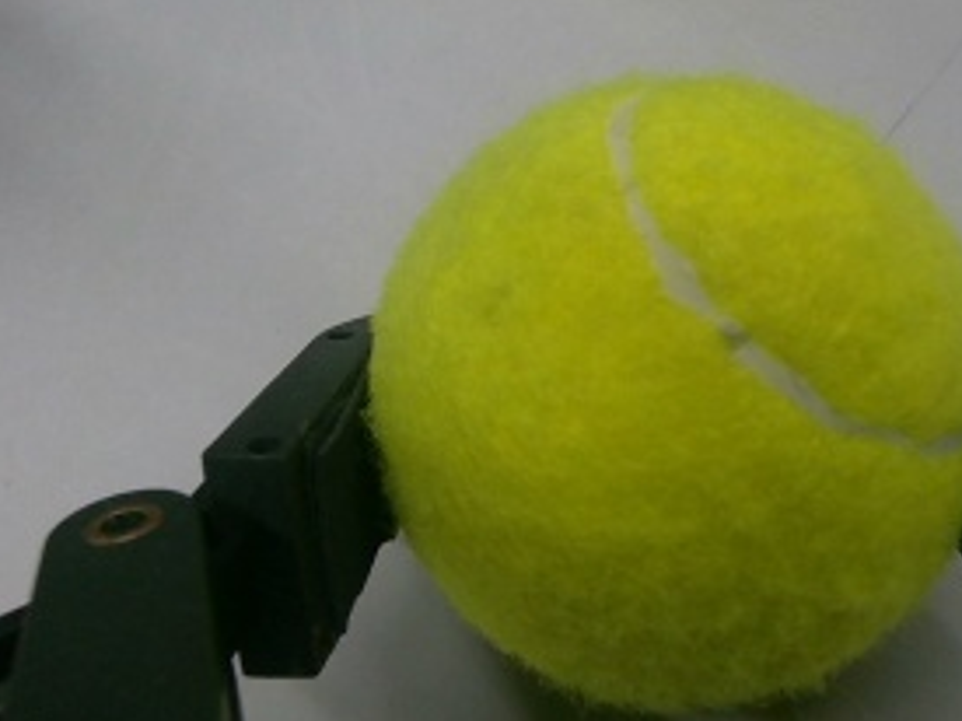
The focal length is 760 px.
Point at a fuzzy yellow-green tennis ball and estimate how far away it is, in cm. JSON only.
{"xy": [683, 358], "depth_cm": 5.3}
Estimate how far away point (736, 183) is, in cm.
5.4
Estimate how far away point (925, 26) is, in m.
0.18
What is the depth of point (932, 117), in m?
0.16
